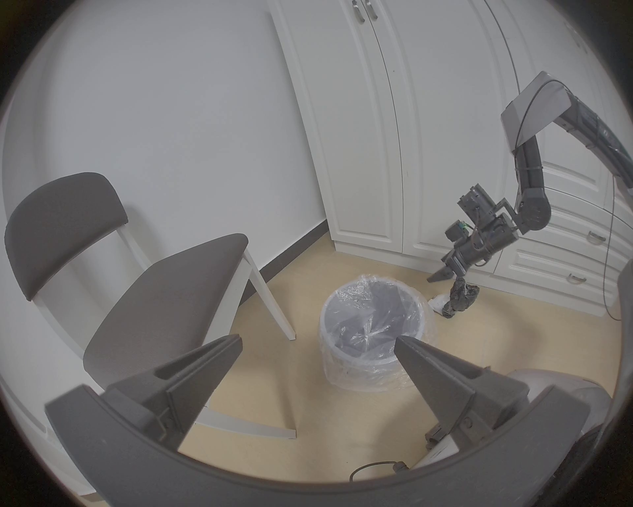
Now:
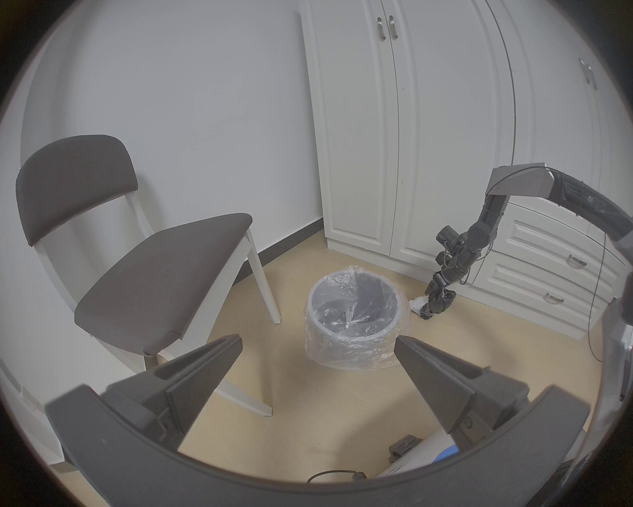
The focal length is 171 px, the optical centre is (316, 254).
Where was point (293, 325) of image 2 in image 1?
[309, 341]
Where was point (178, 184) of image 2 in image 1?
[169, 208]
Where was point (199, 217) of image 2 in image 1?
[197, 239]
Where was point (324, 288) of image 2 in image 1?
[336, 305]
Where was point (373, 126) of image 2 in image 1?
[366, 116]
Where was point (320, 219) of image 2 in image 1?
[324, 221]
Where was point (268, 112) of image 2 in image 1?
[254, 118]
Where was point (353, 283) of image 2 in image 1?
[368, 293]
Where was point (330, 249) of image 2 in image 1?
[338, 252]
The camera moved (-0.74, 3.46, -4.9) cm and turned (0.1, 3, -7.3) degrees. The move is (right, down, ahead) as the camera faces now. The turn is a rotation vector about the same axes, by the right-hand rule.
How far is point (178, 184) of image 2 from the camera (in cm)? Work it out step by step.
Same point in image 1: (169, 208)
Lens distortion: too large to triangulate
Depth ~ 53.2 cm
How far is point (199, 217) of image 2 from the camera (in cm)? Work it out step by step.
Same point in image 1: (197, 239)
Lens distortion: too large to triangulate
Depth ~ 64.6 cm
